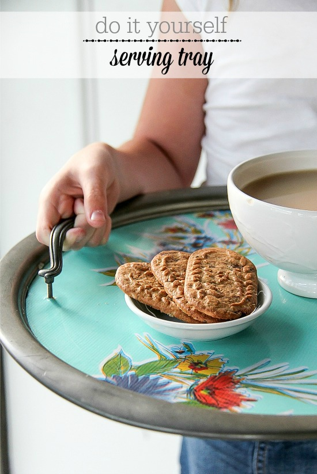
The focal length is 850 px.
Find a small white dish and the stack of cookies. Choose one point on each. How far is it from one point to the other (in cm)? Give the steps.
Small white dish: at (199, 328), depth ≈ 55.3 cm
Stack of cookies: at (193, 284), depth ≈ 57.7 cm
Gap across the image ≈ 2.7 cm
Depth gap = 57.7 - 55.3 = 2.4 cm
Total distance = √(gap across the image² + depth gap²) = √(2.7² + 2.4²) = 3.6 cm
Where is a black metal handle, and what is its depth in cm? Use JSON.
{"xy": [56, 253], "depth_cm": 64.9}
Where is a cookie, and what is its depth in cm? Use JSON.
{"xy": [147, 289], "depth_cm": 58.7}
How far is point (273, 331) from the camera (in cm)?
58.0
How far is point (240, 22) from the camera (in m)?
0.867
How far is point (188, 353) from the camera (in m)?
0.561
